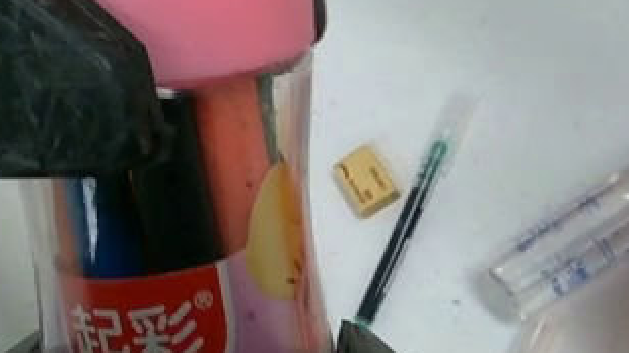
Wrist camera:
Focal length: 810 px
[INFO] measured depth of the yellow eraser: 419 mm
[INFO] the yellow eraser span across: 26 mm
